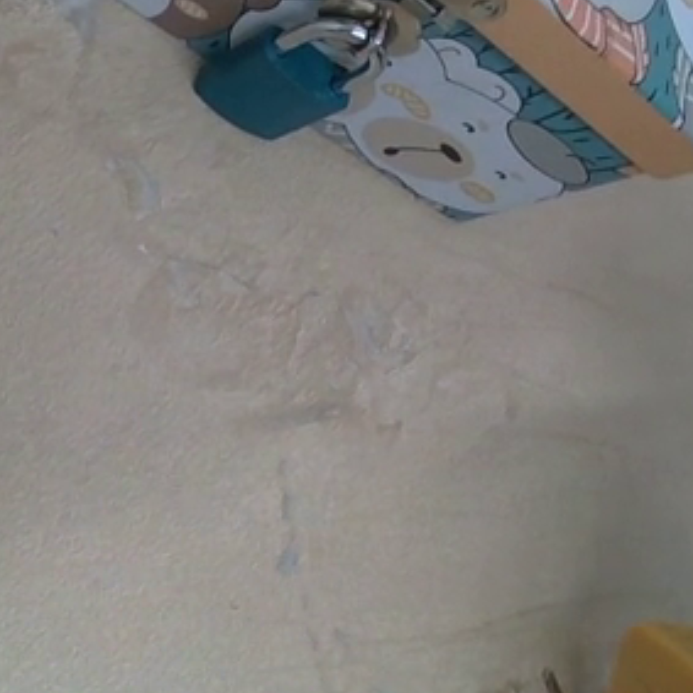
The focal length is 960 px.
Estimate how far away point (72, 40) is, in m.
0.198
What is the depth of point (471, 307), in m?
0.263
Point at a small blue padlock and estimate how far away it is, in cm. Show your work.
Pixel: (277, 82)
Opposite edges: (274, 27), (320, 119)
Size in the image = sqrt((320 - 274)**2 + (119 - 27)**2) = 103 px
True size ~ 2.2 cm
Distance = focal length * true size / size in the image = 960 * 2.2 / 103 = 20.5 cm
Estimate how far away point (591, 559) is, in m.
0.283
